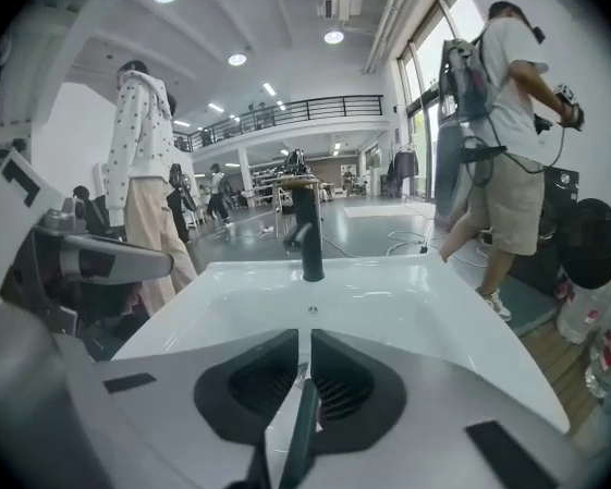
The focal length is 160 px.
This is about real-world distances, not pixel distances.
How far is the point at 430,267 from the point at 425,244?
5.002ft

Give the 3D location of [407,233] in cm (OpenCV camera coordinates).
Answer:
(123.2, -13.8, 179.6)

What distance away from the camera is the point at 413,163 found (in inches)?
132.82

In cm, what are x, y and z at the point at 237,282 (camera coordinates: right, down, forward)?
(-15.2, 8.5, 35.0)

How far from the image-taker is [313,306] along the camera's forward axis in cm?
27.6

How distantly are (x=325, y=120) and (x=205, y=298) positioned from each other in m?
5.971

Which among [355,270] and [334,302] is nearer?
[334,302]

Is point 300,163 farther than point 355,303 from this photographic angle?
Yes

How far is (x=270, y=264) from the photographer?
40.0cm

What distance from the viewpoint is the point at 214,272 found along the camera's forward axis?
39.3 cm

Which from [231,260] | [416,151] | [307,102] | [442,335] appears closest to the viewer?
[442,335]

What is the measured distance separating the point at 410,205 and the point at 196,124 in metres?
8.063

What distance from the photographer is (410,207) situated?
302.6 centimetres

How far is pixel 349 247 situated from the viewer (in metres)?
1.604

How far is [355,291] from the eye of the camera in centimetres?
28.4

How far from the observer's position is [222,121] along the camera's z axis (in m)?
5.124

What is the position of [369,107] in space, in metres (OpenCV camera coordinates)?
(2.012, -4.387, 4.192)

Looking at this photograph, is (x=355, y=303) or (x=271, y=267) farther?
(x=271, y=267)

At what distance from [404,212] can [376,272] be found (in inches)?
115.19

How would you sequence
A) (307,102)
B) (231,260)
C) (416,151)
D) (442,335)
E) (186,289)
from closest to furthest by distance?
(442,335) < (186,289) < (231,260) < (416,151) < (307,102)

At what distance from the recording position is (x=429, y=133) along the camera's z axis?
274.9 cm

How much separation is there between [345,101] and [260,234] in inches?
204.39

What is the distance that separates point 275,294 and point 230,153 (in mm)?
6805
